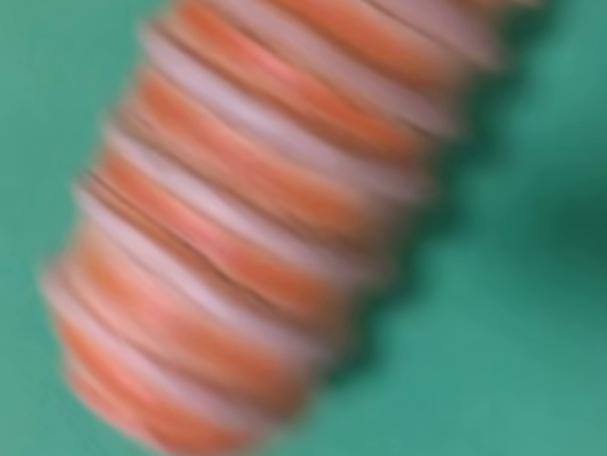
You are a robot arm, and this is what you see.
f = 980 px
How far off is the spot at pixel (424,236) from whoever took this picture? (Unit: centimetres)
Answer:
21.9
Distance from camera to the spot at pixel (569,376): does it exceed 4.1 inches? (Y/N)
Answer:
Y.
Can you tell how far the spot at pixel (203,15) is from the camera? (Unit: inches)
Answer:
7.0
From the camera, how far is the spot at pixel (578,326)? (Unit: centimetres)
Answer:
21.8
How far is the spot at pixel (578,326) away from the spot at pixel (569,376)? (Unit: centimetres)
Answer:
1.2
